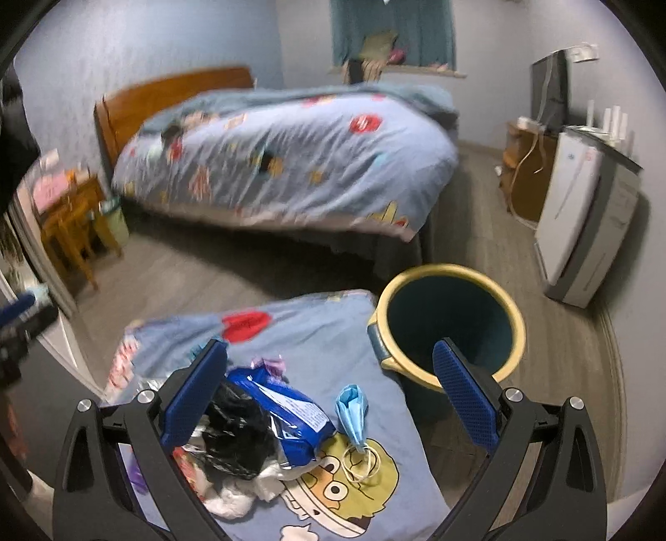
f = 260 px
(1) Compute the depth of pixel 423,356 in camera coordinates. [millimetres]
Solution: 556 mm
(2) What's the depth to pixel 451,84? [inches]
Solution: 79.1 in
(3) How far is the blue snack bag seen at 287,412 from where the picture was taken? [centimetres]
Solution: 24.8 cm
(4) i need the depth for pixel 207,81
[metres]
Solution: 1.752 m
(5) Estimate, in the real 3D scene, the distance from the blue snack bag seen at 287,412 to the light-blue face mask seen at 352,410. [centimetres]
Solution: 7.5 cm
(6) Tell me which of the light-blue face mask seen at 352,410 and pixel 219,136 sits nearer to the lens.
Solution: The light-blue face mask seen at 352,410
